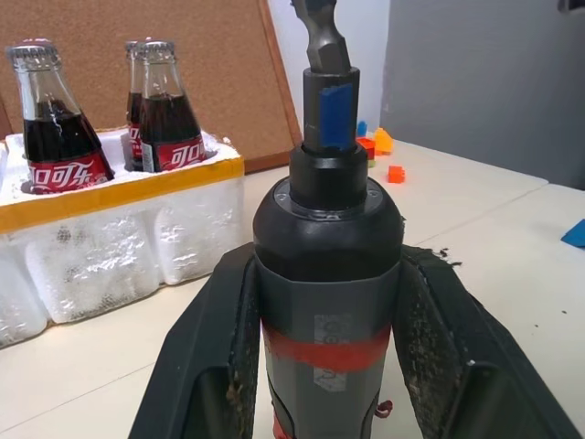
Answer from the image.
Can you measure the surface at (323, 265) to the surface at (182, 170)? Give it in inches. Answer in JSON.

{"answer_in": 8.6}

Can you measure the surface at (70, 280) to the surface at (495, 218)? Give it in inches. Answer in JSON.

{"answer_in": 16.5}

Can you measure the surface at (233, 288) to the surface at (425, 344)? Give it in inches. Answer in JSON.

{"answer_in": 1.6}

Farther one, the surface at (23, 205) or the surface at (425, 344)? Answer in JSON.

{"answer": "surface at (23, 205)"}

